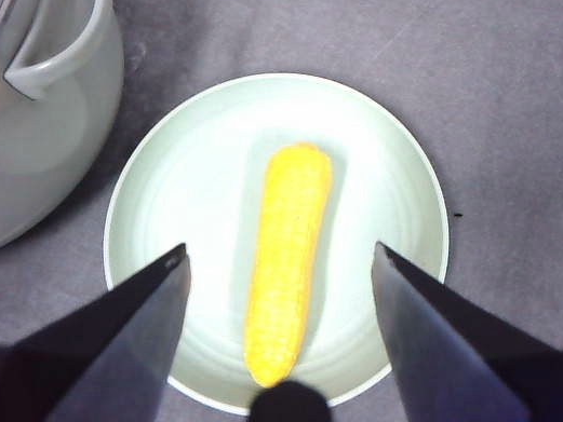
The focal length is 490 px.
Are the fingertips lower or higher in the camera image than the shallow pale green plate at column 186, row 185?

lower

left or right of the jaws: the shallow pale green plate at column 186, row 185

left

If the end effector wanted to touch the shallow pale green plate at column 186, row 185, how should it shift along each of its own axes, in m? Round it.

left 0.06, down 0.06, forward 0.18

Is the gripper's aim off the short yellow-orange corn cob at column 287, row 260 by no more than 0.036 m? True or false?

false

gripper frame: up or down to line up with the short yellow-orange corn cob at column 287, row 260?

down

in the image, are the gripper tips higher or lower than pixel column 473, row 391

higher

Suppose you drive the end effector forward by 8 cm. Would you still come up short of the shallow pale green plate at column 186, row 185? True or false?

true

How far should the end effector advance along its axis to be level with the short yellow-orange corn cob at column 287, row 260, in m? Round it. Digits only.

0.11

